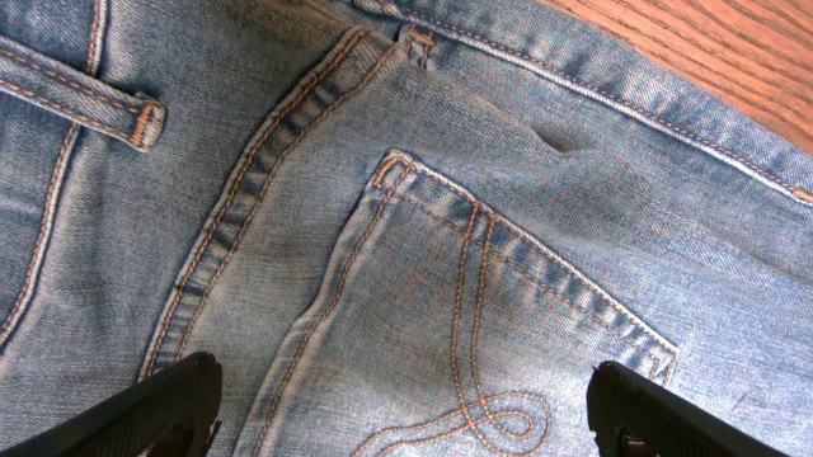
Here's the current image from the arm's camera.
how far till the fingertips are even with the back pocket located at (508, 329)
Roughly is fine. Reply in plain English.
Roughly 4 cm ahead of the tips.

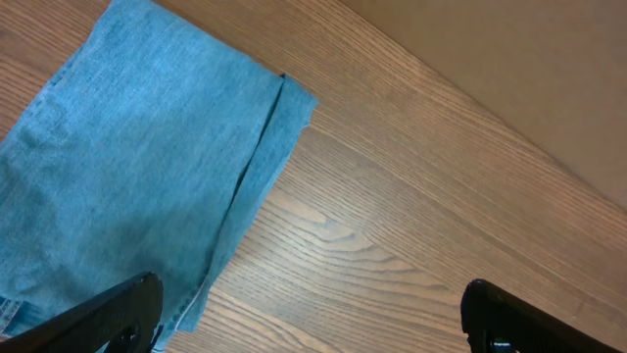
how far till the fingertips are even with the jeans located at (128, 168)
Roughly is fine. Reply in plain English.
Roughly 19 cm ahead of the tips.

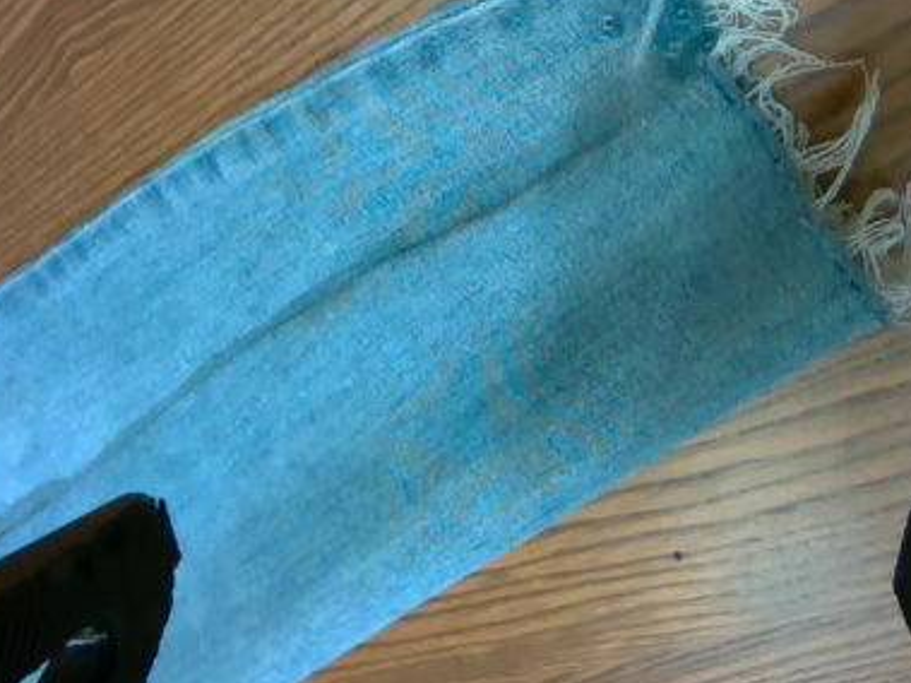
how far till the fingertips are even with the frayed white hem located at (808, 135)
Roughly is fine. Reply in plain English.
Roughly 13 cm ahead of the tips.

